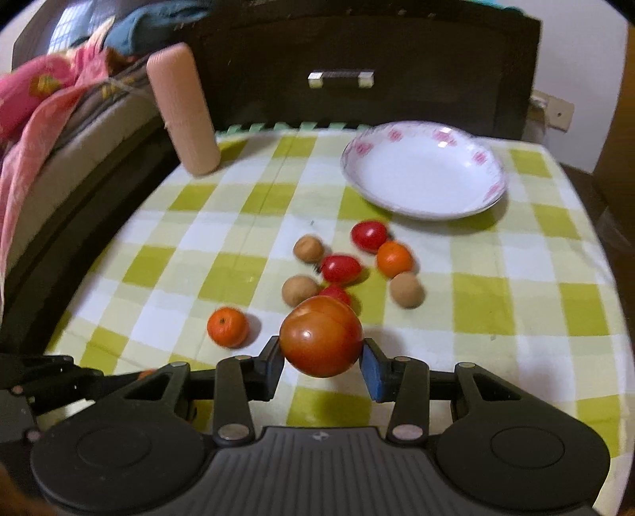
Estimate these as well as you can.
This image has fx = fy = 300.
Q: Any idea how far the ribbed pink cylinder at (183, 111) is from the large red tomato at (322, 342), in mm?
A: 335 millimetres
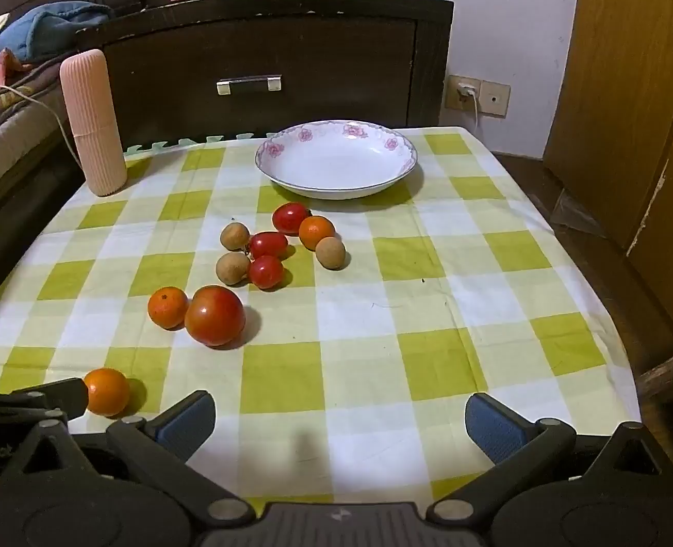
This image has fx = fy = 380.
Q: Any idea how far the wall socket at (470, 92) is from the dark wooden cabinet at (275, 51), in mm?
A: 576 millimetres
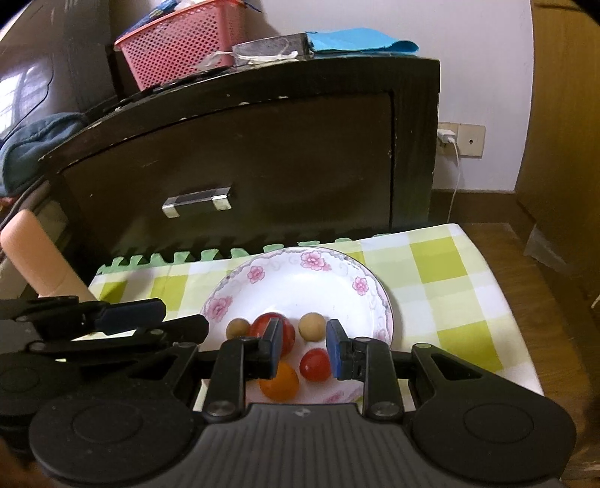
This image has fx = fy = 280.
Q: Any idea how far the metal handle at (197, 202) is from the green-checked cloth at (443, 278), in mm?
A: 290 millimetres
